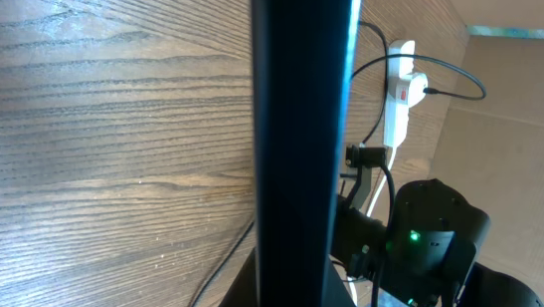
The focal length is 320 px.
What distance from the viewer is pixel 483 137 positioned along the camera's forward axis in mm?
901

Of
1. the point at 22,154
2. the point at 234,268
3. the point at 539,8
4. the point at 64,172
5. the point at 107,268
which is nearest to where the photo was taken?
the point at 22,154

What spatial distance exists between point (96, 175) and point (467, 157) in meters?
0.98

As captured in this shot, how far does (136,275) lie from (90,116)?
159mm

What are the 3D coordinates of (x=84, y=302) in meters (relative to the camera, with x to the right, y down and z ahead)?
(-0.159, 0.126, 0.276)

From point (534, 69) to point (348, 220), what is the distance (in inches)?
33.17

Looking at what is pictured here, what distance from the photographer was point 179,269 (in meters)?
0.34

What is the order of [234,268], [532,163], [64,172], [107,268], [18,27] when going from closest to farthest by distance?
[18,27] < [64,172] < [107,268] < [234,268] < [532,163]

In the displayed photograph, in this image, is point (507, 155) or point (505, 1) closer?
point (505, 1)

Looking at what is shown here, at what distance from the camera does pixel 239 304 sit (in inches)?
2.46

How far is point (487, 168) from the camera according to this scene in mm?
895

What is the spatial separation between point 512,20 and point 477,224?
0.76m

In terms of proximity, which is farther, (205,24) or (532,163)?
(532,163)

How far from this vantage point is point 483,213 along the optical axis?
0.825 feet

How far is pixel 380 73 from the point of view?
559 mm

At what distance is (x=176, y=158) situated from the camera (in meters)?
0.30

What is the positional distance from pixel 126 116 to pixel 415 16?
1.850 ft

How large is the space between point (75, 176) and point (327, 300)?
0.773ft

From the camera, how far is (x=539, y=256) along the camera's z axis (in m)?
0.83

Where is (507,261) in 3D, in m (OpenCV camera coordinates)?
(0.641, 0.293, 0.870)

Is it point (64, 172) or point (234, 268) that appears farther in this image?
point (234, 268)

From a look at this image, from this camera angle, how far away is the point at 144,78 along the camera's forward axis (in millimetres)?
258

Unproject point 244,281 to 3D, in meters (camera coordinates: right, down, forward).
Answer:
(-0.006, 0.028, 0.072)
